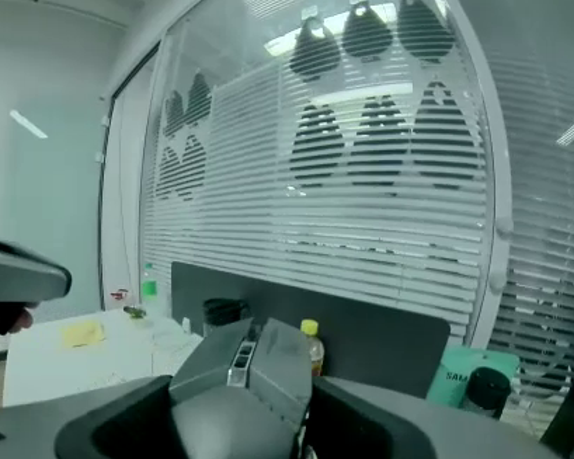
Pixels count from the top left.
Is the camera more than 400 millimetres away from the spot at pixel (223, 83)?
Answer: yes
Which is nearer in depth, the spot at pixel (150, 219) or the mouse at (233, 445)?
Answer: That's the mouse at (233, 445).
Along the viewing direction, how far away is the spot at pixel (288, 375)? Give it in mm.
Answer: 81 millimetres, roughly.
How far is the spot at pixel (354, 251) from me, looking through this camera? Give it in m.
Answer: About 0.463 metres.
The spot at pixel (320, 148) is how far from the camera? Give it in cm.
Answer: 53.6 centimetres, roughly.
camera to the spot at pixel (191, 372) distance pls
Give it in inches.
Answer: The depth is 2.9 inches.
